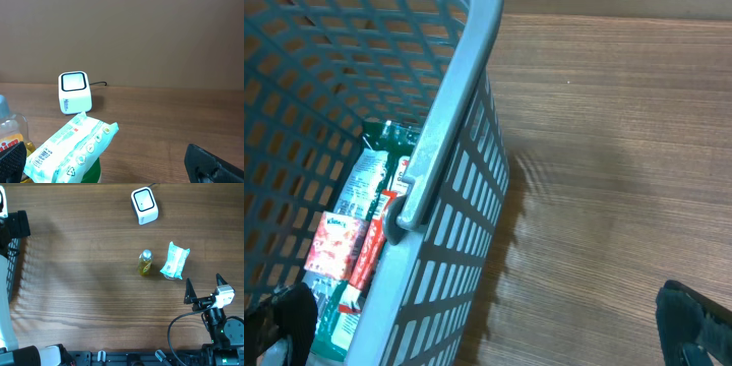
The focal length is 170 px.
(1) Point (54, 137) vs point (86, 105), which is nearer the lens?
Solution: point (54, 137)
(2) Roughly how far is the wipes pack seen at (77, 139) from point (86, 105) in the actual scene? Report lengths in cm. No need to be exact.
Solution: roughly 25 centimetres
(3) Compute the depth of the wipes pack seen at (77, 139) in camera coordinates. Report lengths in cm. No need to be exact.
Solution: roughly 21 centimetres
